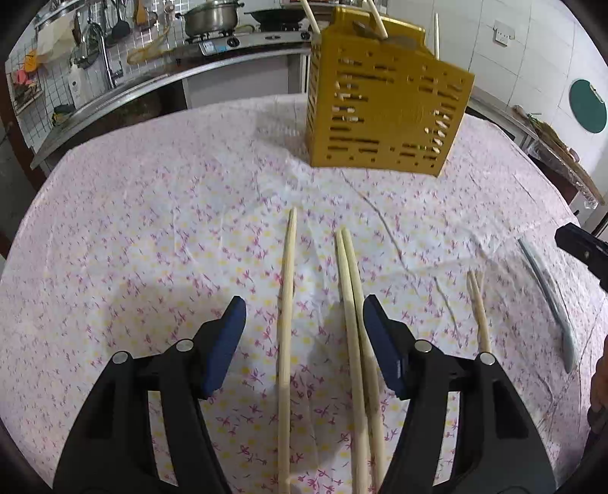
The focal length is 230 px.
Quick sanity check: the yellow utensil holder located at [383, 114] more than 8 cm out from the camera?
yes
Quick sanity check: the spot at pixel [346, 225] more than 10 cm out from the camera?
yes
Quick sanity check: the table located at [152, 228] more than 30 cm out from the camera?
no
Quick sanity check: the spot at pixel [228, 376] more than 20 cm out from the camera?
no
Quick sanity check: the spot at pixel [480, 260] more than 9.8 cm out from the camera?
yes
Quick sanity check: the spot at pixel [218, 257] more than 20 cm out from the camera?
no
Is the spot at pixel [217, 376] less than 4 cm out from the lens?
no
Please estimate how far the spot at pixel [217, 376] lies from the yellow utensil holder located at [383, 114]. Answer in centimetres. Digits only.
21.9
